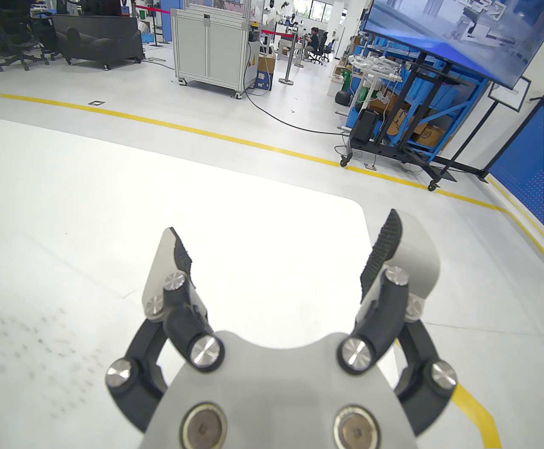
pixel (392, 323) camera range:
65 mm
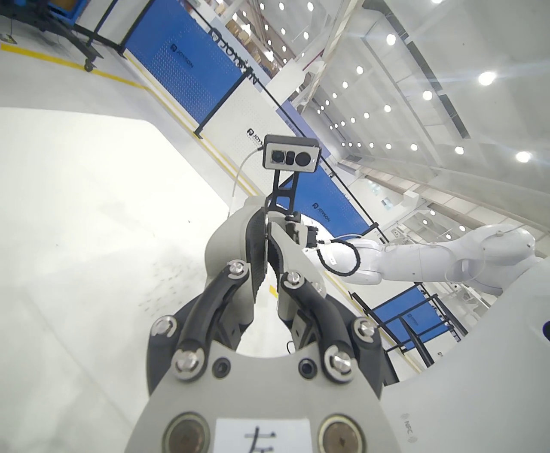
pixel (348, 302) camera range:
3400 mm
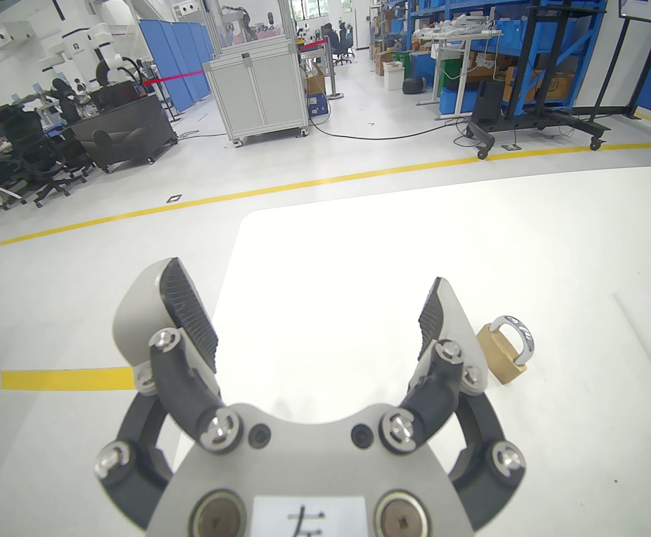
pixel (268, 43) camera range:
2330 mm
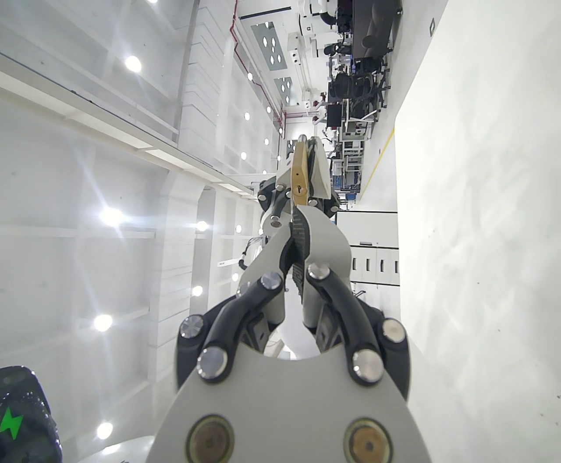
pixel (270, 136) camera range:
6856 mm
